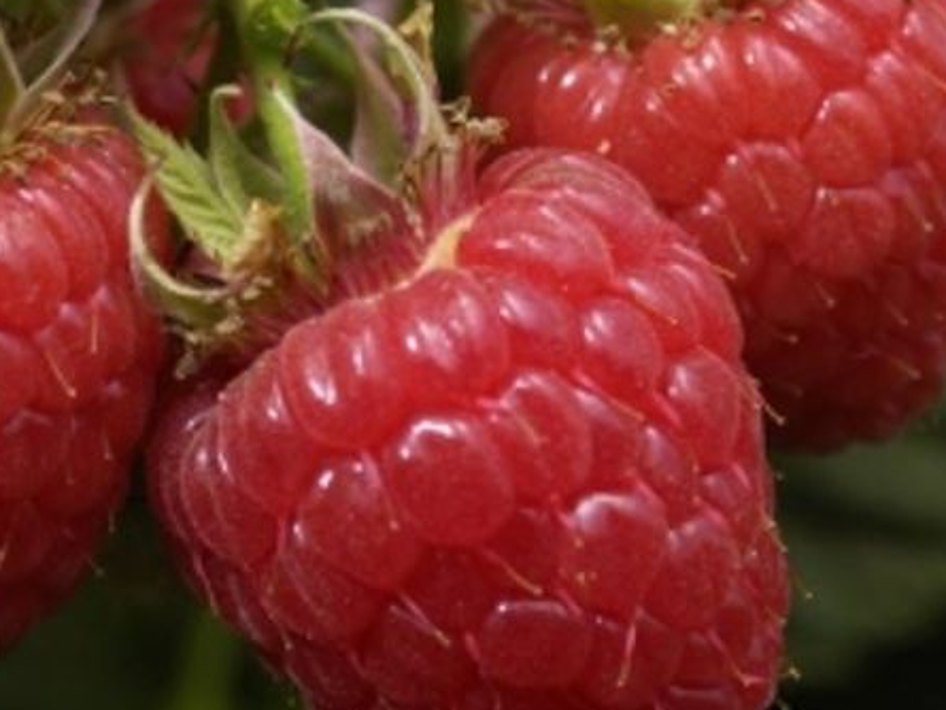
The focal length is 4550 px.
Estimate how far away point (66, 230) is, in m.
0.17
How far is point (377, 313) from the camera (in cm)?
17.0
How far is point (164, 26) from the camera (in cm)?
19.0
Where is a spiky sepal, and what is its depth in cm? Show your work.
Pixel: (345, 198)
Endpoints: (158, 307), (436, 103)
Size in pixels = √((436 − 158)² + (307 − 103)²) = 345 px
True size ≈ 1.3 cm
Distance from the camera = focal length × true size ÷ size in pixels = 4550 × 1.3 ÷ 345 = 17.1 cm
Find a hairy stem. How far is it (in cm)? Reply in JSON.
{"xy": [245, 28], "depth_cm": 17.7}
